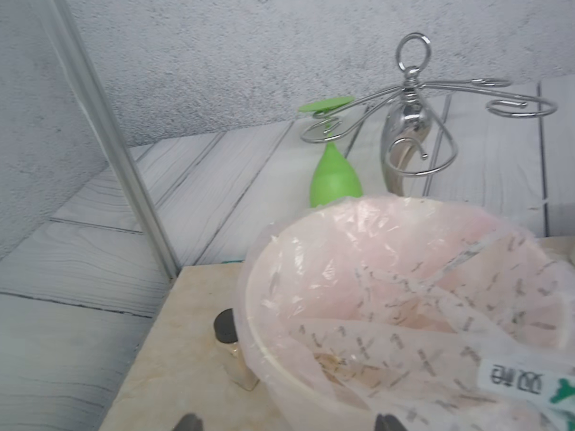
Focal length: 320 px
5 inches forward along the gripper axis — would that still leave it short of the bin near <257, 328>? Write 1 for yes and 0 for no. 0
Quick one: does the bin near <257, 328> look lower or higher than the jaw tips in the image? The bin near <257, 328> is higher in the image.
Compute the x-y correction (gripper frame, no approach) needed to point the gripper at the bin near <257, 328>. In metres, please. To line the gripper up with the bin near <257, 328> in its own frame, it should move 0.013 metres to the left and 0.041 metres down.
